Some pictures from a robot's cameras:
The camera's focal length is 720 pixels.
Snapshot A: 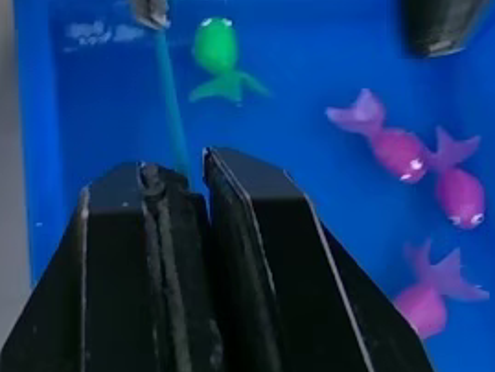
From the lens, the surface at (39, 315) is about 6.6cm away.
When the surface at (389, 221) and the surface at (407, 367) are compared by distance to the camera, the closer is the surface at (407, 367).
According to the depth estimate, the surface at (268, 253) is 6.9cm from the camera.
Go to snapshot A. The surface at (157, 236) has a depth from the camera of 7.3cm.
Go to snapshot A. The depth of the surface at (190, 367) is 6.3cm.
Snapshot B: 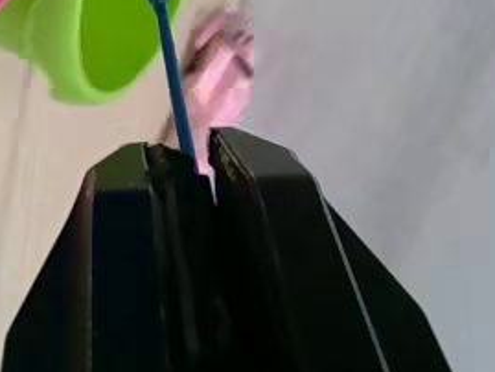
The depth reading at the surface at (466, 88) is 77.8cm.
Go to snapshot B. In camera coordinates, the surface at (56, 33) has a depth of 28.1cm.
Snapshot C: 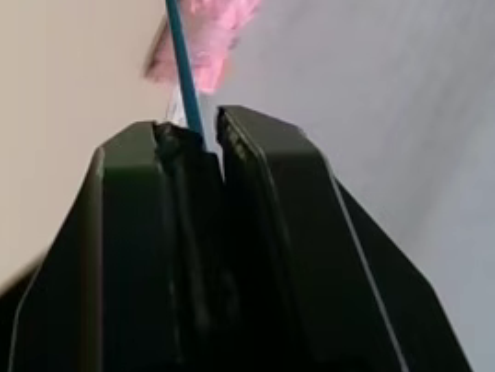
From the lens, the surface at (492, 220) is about 75.3cm away.
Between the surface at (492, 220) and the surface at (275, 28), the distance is 28.3cm.
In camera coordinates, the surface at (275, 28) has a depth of 73.7cm.
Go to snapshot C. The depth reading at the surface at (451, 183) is 75.2cm.
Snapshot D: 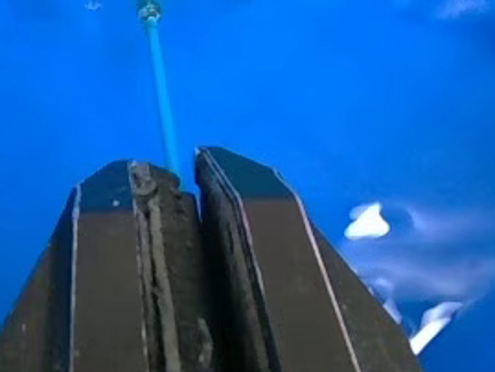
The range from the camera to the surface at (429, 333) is 16.2cm.
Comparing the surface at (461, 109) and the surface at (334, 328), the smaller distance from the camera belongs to the surface at (334, 328).
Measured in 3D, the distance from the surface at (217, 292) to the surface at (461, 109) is 12.7cm.
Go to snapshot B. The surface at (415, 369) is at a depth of 6.5cm.
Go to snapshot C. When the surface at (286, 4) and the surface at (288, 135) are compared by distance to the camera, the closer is the surface at (288, 135).
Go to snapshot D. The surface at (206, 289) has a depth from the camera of 7.1cm.
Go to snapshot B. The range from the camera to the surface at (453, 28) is 76.2cm.
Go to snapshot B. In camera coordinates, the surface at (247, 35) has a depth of 74.9cm.
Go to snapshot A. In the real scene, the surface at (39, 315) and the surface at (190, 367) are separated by 1.5cm, point to point.
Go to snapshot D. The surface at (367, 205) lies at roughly 17.4cm from the camera.
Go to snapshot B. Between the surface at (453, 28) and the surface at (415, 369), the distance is 74.5cm.
